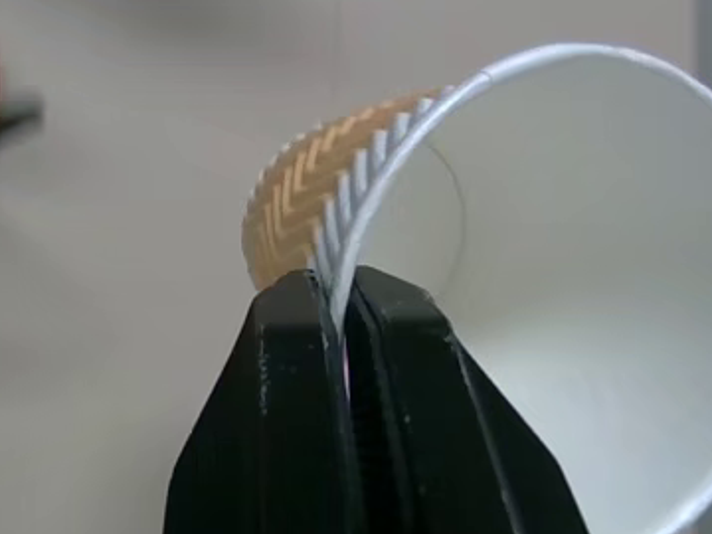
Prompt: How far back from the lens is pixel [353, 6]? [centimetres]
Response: 43.5 centimetres

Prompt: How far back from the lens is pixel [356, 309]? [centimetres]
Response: 8.0 centimetres

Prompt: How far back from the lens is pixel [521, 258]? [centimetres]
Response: 14.4 centimetres

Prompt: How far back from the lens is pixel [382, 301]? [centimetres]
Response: 8.0 centimetres

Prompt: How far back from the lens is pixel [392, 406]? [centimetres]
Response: 6.9 centimetres

